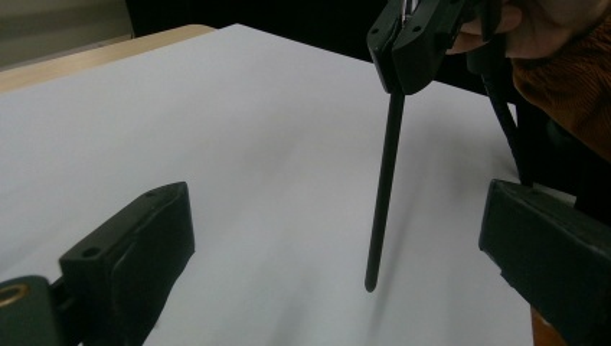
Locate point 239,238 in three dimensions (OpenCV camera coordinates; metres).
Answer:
(-0.046, 0.046, 0.219)

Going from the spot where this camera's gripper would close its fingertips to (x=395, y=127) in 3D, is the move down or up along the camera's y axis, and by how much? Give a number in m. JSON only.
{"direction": "up", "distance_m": 0.026}

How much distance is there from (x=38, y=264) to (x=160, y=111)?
0.187 meters

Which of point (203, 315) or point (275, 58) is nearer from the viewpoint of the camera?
point (203, 315)

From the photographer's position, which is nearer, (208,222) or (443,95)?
(208,222)

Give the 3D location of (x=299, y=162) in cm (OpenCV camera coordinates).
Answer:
(-0.6, -1.0, 29.4)

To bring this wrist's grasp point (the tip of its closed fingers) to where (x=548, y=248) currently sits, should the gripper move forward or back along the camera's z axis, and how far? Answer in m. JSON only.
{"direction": "back", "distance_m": 0.045}

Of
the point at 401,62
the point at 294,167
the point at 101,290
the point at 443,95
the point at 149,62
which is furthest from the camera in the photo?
the point at 443,95

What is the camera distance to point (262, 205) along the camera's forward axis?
0.805 ft

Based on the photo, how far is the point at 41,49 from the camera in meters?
1.295

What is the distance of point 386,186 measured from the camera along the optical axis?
0.461 feet

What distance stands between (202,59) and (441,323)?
0.426 metres

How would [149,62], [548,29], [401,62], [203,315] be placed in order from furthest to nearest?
[149,62]
[548,29]
[203,315]
[401,62]

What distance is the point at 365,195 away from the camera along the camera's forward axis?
270 millimetres

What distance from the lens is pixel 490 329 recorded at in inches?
7.53

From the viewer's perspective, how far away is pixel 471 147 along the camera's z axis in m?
0.355

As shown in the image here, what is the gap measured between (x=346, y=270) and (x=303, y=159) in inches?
4.77

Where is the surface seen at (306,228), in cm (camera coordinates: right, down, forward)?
(0.0, 4.1, 23.4)

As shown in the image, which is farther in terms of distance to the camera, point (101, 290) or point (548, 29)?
point (548, 29)

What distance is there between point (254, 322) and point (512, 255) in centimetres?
14.2

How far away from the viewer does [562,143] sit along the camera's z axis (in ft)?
1.163

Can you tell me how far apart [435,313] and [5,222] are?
11.15 inches

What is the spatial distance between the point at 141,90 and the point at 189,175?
0.165m

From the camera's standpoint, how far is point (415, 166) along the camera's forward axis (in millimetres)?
313

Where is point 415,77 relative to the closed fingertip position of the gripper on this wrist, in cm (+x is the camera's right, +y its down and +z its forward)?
(3.2, -4.4, 0.4)

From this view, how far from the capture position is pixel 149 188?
0.799 ft

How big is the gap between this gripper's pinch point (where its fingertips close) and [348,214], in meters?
0.142
